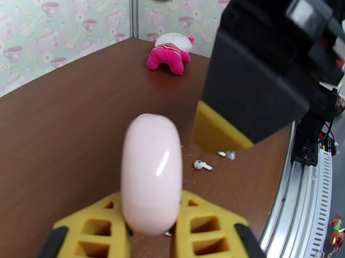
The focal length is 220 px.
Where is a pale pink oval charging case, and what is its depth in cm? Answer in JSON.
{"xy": [151, 176], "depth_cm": 6.1}
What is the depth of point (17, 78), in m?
0.610
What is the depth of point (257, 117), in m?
0.092
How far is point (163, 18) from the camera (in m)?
0.893
